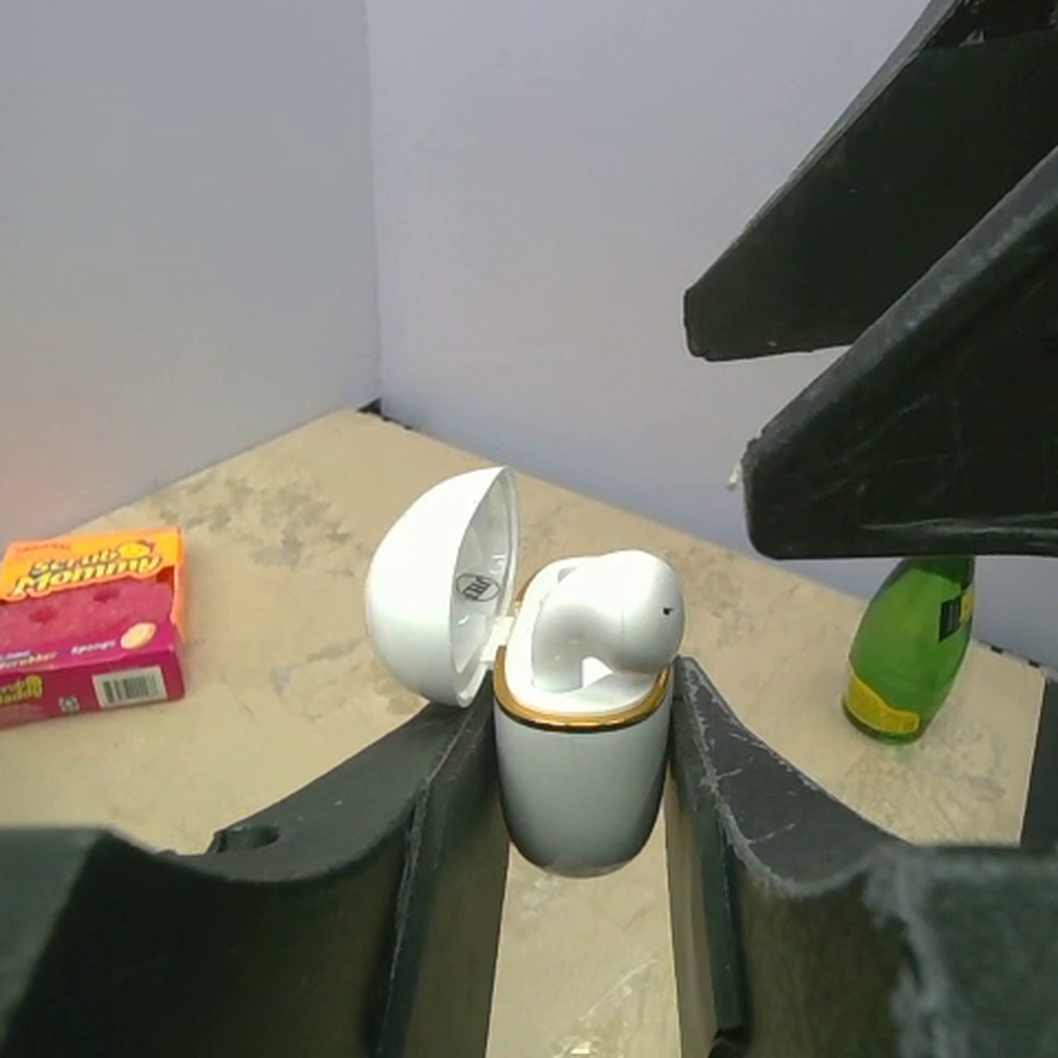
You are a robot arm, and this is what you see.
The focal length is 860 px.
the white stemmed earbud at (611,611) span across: 2 cm
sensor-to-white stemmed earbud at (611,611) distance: 10 cm
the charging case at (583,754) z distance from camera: 10 cm
